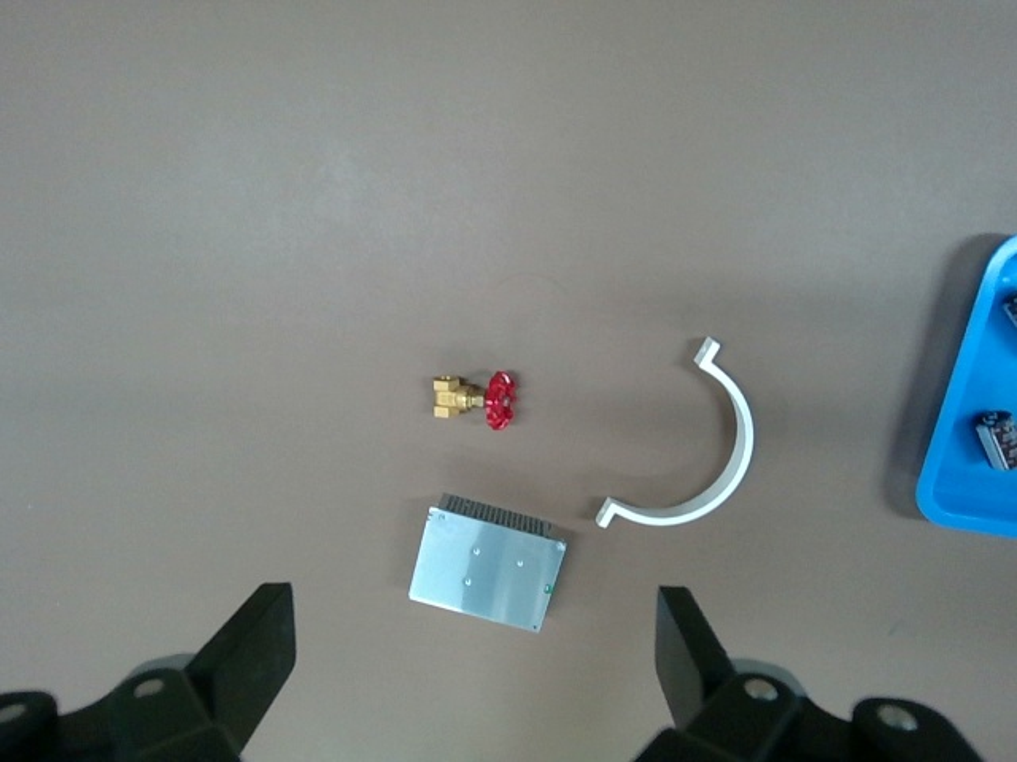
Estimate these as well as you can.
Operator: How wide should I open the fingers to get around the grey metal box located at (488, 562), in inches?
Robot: roughly 5.0 in
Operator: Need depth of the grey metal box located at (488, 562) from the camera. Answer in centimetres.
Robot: roughly 57.1 cm
